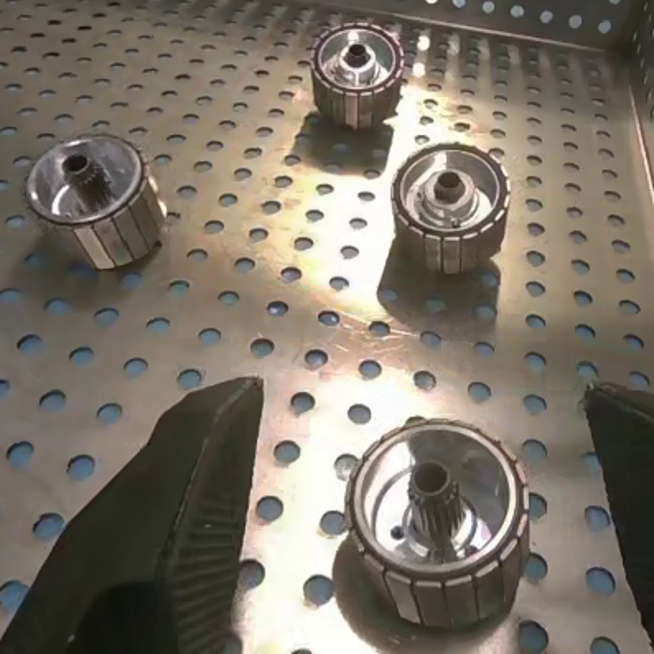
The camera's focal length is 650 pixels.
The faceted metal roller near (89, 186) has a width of 0.031 metres.
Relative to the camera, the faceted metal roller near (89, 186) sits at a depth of 0.179 metres.
